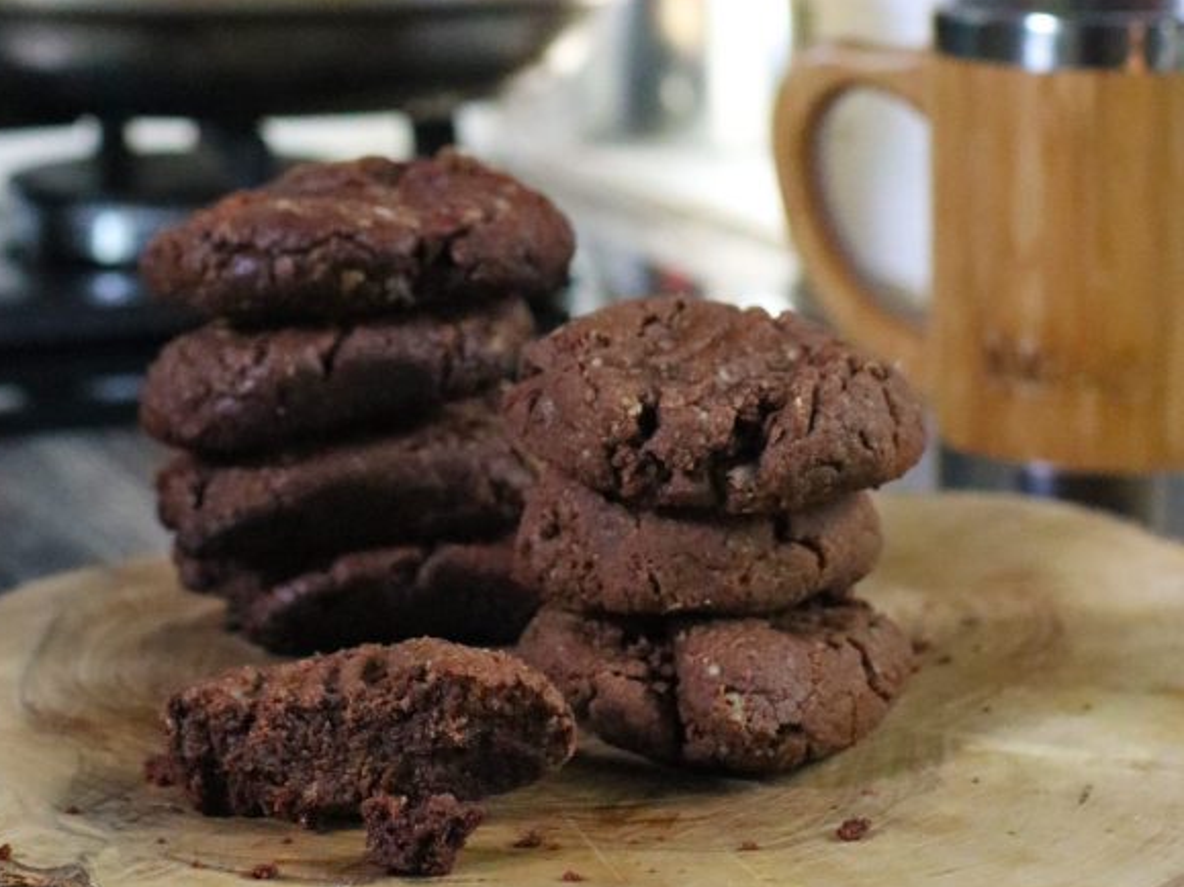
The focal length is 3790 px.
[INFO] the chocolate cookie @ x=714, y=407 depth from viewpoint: 27.2 inches
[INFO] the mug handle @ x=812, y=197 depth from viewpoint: 37.4 inches
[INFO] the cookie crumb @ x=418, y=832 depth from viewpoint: 26.0 inches
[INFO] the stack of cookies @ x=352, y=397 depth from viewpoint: 29.7 inches
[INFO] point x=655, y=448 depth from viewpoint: 27.2 inches
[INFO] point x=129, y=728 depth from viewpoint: 28.7 inches
